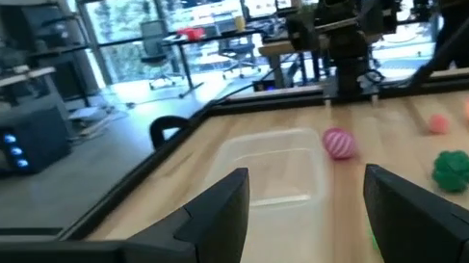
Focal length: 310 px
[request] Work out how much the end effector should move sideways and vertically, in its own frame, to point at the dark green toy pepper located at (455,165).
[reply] right by 20.1 cm and down by 11.2 cm
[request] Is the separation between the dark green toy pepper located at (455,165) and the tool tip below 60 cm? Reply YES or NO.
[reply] YES
